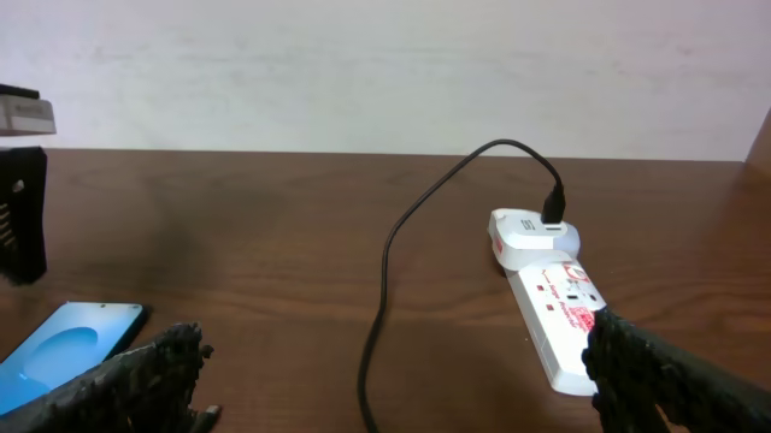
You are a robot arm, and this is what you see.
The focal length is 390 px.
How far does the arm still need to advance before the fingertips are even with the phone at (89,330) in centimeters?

15.9 centimetres

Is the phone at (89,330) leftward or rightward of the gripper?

Left

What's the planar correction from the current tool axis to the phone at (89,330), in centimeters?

Left: 22.4 centimetres; down: 13.2 centimetres

